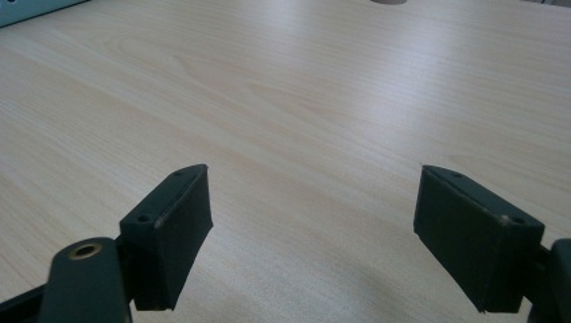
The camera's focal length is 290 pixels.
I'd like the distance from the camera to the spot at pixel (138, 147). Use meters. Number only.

0.176

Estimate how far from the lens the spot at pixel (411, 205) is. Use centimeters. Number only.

14.6

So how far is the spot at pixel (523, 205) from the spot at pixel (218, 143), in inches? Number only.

6.6

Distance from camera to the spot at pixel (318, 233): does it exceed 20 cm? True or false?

False.

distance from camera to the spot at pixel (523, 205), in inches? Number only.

5.8

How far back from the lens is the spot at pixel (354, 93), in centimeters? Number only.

21.6

